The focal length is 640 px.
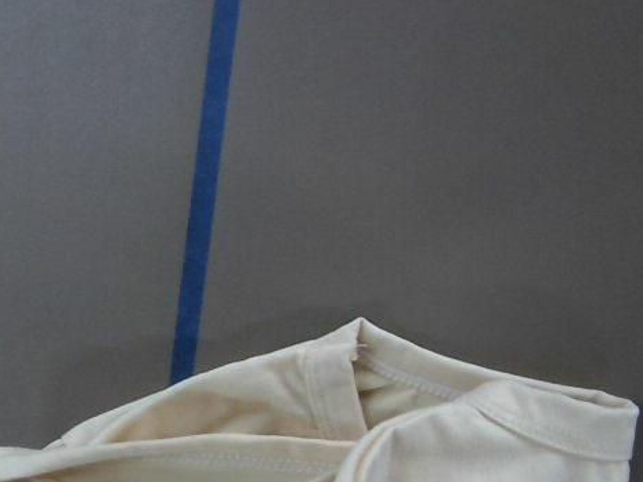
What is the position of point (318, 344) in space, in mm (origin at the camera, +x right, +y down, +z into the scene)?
(-1, 39, 241)

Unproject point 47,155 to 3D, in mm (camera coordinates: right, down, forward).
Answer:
(-114, -36, 259)

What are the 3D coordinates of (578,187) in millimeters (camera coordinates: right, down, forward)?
(90, -19, 233)

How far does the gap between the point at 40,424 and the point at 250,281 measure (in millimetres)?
116

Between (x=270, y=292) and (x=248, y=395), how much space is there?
41mm

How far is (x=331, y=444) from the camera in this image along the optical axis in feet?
0.760

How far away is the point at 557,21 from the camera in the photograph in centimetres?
22.9

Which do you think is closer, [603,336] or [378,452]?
[378,452]

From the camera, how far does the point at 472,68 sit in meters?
0.234

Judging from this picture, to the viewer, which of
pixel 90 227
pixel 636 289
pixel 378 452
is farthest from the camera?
pixel 90 227

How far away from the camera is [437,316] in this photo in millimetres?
243

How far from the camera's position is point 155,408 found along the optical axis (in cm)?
24.2

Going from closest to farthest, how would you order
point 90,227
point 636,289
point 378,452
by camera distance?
point 378,452
point 636,289
point 90,227

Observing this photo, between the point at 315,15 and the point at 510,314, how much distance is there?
0.432 feet

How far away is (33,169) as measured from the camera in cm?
26.1

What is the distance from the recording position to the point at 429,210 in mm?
241

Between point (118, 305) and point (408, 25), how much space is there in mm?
158

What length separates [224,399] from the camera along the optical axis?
24.3cm

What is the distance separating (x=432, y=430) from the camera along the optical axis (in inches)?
8.33

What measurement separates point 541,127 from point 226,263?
12.7 cm

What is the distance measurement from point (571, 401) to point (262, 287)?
0.385 ft

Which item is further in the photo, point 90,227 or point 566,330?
point 90,227
